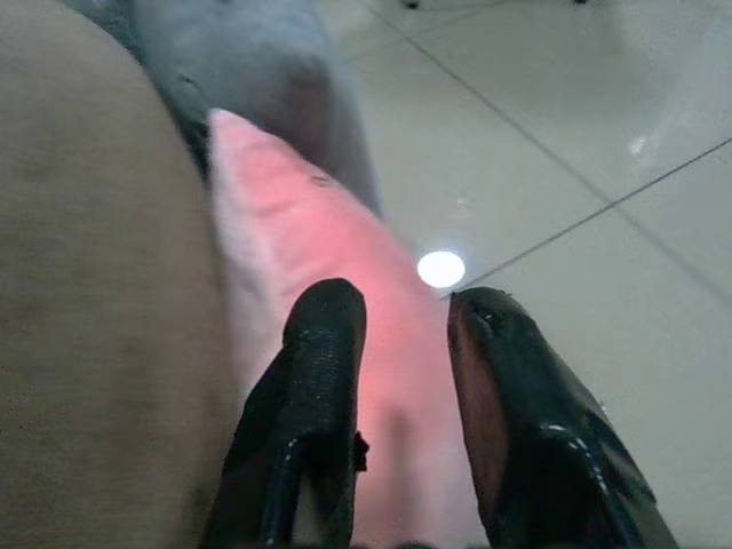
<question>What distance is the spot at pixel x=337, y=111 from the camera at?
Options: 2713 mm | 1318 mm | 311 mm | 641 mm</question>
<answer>311 mm</answer>
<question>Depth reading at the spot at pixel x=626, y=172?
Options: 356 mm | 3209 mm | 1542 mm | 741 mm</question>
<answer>741 mm</answer>
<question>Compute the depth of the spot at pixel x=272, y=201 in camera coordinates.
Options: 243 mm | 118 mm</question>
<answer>243 mm</answer>
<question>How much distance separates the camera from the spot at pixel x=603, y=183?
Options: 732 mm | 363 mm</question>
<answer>732 mm</answer>
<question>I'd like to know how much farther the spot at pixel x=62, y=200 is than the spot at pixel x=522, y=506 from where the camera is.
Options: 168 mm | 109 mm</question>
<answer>109 mm</answer>
